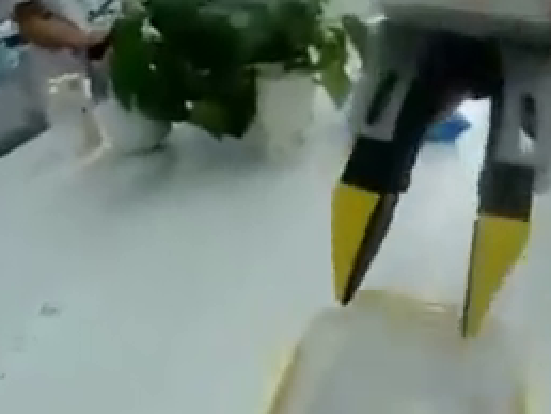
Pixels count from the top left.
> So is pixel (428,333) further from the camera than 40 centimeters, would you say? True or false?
False
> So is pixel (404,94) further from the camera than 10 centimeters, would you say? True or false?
True
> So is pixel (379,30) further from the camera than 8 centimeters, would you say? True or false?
True
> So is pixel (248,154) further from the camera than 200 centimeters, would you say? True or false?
False
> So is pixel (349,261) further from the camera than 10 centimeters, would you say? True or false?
True
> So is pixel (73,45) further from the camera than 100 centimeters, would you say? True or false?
True
